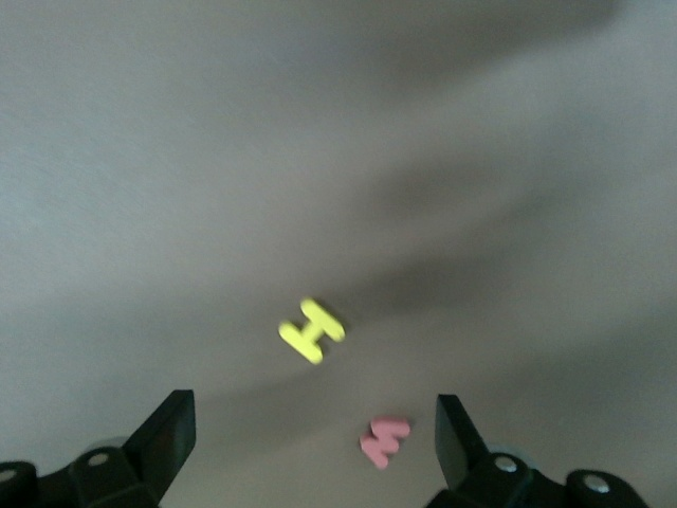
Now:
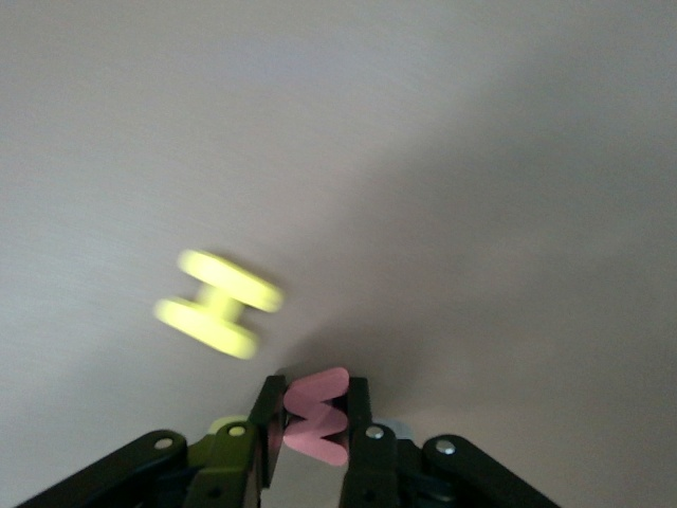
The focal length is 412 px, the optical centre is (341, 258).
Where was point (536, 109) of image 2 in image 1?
[512, 266]
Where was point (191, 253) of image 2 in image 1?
[304, 300]
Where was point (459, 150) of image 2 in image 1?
[466, 278]
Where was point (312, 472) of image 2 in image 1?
[337, 434]
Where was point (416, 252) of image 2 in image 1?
[428, 326]
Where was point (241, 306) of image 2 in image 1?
[324, 335]
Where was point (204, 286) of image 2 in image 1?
[306, 320]
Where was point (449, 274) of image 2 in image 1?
[442, 342]
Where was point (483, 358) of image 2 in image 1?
[447, 389]
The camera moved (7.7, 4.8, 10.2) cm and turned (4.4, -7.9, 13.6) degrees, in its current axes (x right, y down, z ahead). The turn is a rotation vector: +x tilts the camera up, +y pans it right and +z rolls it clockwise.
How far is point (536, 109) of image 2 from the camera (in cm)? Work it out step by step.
Same point in image 1: (512, 266)
Lens distortion: small
With the camera's turn undone = (512, 266) rotated by (-4.4, 7.9, -13.6) degrees = (583, 249)
Shift in y = 249 - 109 = 140 px
Pixels from centre = 249 - 258 = -9 px
Depth = (focal length · move down - pixels from centre · move ahead) / shift = (412 · 4.8 - (-9) · 10.2) / 140 = (1977.6 - (-91.8)) / 140 = 2069.4 / 140 = 14.8 cm
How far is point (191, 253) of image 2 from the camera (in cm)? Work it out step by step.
Same point in image 1: (304, 300)
Lens distortion: small
With the camera's turn undone = (304, 300) rotated by (-4.4, 7.9, -13.6) degrees = (375, 333)
Shift in x = 375 - 191 = 184 px
Pixels from centre = 375 - 341 = 34 px
Depth = (focal length · move right - pixels from centre · move ahead) / shift = (412 · 7.7 - 34 · 10.2) / 184 = (3172.4 - 346.8) / 184 = 2825.6 / 184 = 15.4 cm
